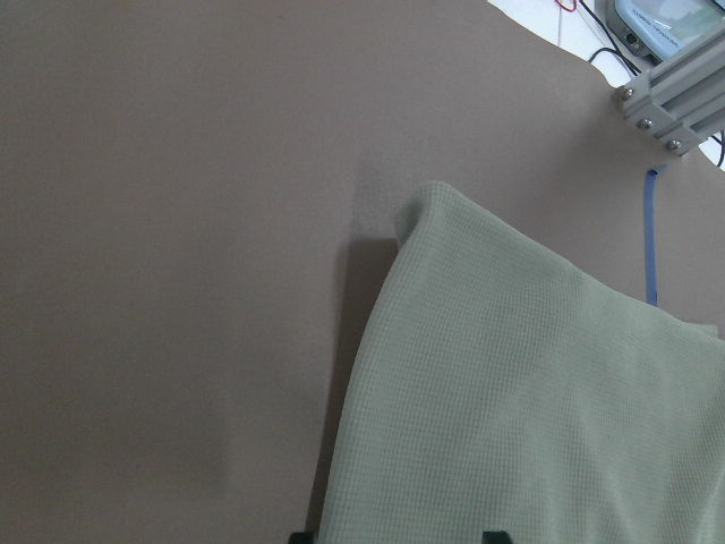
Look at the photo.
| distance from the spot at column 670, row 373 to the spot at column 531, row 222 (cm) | 12.7 |
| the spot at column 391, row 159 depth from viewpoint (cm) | 27.6 |
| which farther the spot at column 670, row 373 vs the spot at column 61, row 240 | spot at column 670, row 373 |
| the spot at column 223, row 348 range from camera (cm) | 20.3 |
